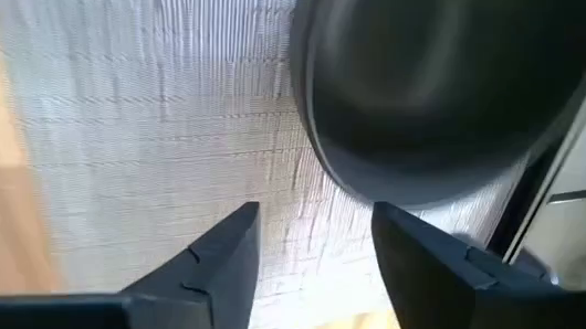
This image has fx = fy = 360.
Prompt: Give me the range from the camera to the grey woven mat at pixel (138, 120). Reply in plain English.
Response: About 168mm.

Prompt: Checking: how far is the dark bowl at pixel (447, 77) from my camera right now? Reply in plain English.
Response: 185mm from the camera.

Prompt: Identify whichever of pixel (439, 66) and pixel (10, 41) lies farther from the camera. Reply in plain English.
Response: That would be pixel (439, 66).

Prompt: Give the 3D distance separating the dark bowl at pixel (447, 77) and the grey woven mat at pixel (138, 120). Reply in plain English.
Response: Estimated: 155mm.

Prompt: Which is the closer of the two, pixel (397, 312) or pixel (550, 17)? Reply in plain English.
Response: It's pixel (397, 312).

